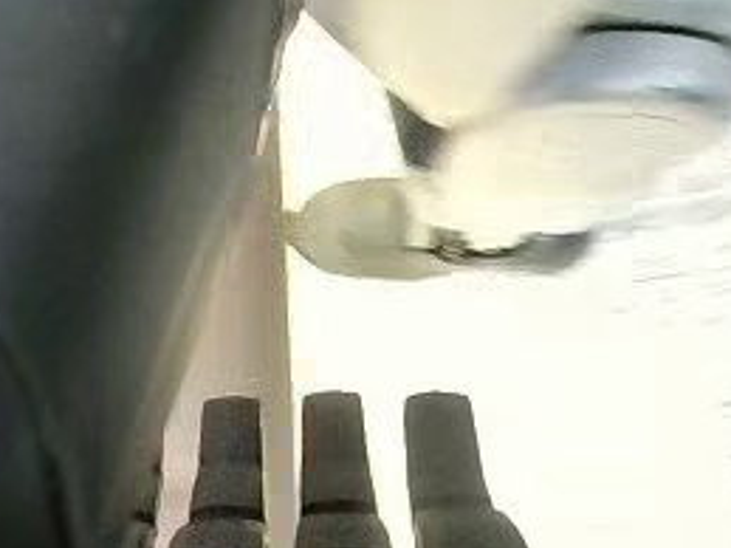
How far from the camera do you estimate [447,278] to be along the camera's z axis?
1.918 ft

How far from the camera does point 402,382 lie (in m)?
0.583

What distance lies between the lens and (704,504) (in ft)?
1.799

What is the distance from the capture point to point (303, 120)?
2.041ft

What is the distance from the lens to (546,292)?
22.63 inches

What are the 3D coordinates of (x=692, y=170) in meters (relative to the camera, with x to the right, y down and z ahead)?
(0.190, -0.058, 0.569)

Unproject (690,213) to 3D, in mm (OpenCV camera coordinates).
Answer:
(189, -33, 567)

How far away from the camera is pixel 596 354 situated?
22.30 inches

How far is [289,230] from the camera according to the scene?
23.60 inches

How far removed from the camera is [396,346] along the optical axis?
58.6 cm

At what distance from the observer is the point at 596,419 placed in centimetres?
56.2

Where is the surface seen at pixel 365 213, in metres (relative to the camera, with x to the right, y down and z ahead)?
(-0.001, -0.039, 0.574)
